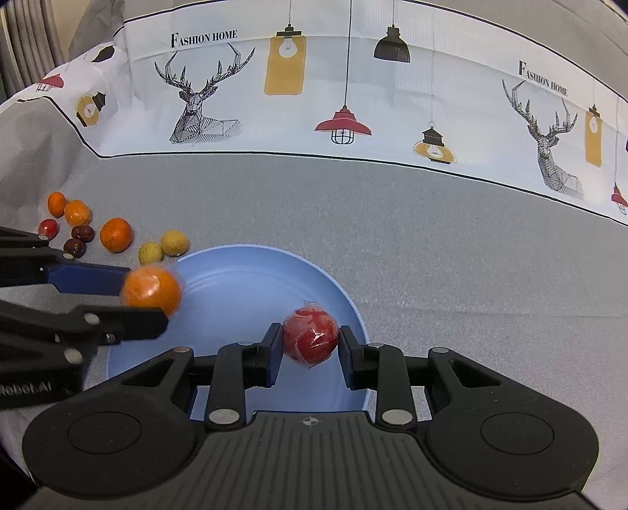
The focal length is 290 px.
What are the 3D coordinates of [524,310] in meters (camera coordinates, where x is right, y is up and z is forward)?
(0.217, -0.049, 0.238)

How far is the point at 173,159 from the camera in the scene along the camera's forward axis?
0.39m

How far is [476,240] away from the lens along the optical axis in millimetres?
293

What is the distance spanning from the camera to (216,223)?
0.30 metres

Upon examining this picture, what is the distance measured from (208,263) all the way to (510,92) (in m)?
0.54

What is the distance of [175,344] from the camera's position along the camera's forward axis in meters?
0.22

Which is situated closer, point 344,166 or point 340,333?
point 340,333

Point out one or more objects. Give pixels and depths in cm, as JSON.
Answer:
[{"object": "orange", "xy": [151, 289], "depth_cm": 14.7}, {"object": "wrapped red fruit", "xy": [310, 336], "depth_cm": 13.2}]

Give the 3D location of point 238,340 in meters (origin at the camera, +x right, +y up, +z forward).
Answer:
(-0.056, -0.062, 0.223)

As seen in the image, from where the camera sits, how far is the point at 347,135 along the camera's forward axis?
0.39 m

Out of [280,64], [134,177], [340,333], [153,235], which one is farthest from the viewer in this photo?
[280,64]

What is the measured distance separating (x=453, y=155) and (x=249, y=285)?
346mm

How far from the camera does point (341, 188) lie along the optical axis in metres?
0.34

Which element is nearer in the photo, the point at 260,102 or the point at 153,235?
the point at 153,235

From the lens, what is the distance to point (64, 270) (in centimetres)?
11.9

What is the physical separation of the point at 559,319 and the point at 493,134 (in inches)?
12.45

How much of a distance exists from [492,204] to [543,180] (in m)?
0.17

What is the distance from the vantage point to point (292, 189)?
336mm
